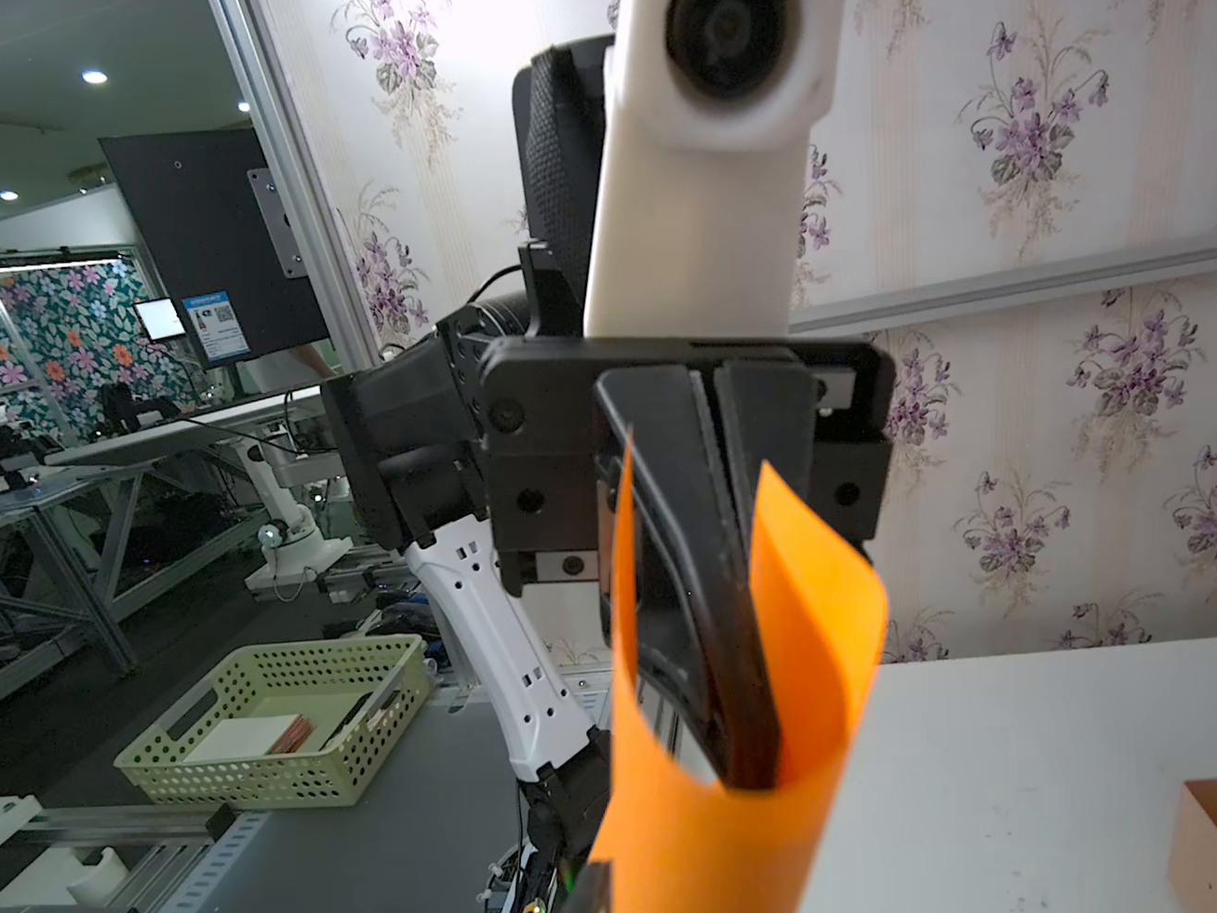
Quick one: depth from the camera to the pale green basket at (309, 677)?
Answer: About 89 centimeters.
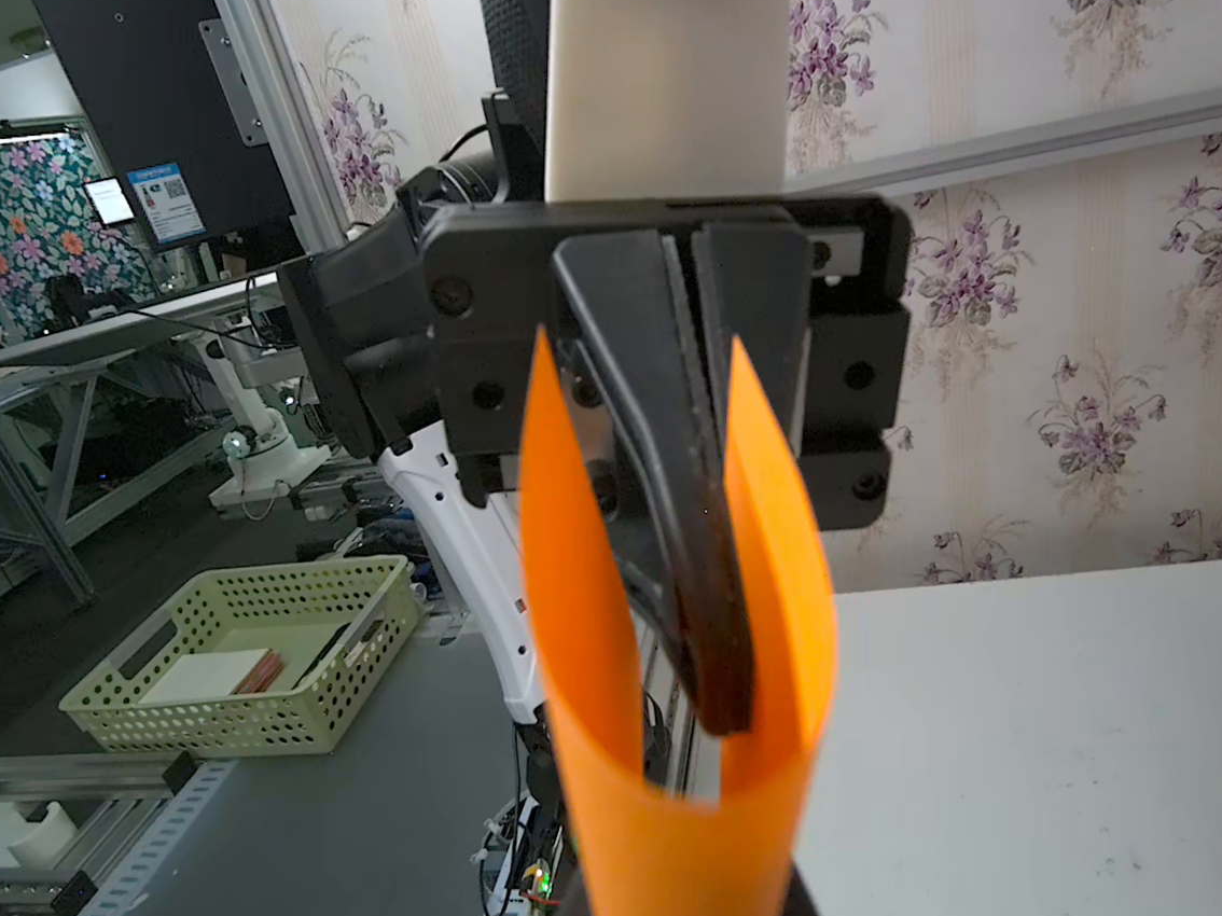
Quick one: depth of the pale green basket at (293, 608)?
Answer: About 89 centimeters.
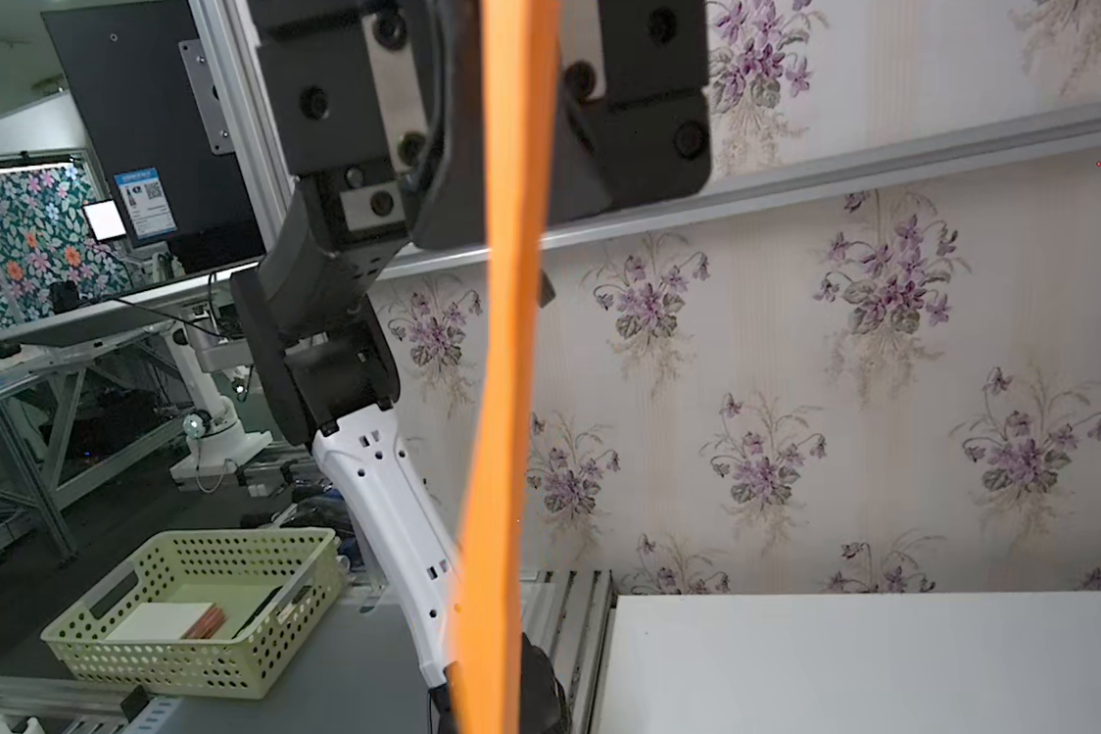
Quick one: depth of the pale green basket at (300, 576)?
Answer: About 76 centimeters.
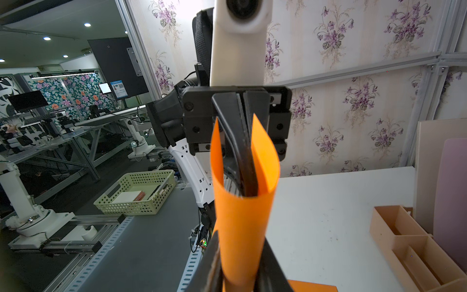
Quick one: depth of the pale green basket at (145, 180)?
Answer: About 89 centimeters.
